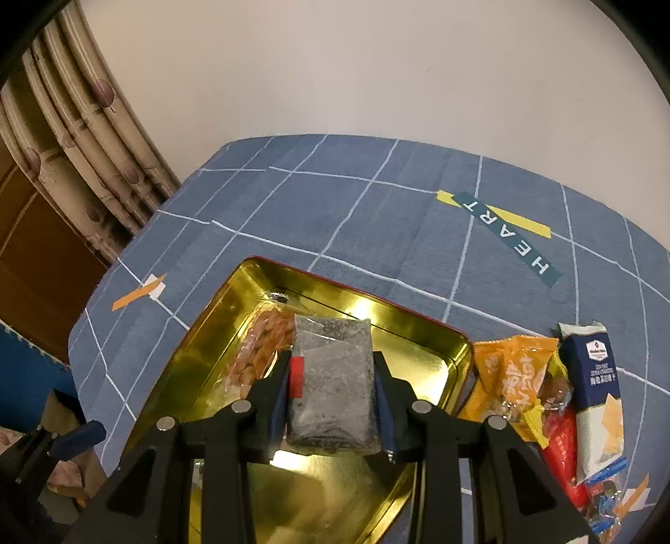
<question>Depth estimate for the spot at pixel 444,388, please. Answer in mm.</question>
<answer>about 153mm</answer>
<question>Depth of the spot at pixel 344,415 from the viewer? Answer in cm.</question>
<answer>about 9.1cm</answer>
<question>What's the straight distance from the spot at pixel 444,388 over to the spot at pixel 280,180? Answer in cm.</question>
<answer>about 32.6cm</answer>
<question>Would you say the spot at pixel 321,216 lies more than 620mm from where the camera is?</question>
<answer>no</answer>
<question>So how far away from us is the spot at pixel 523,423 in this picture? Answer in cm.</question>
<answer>about 10.9cm</answer>
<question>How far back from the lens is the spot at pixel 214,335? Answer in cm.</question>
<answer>about 19.1cm</answer>
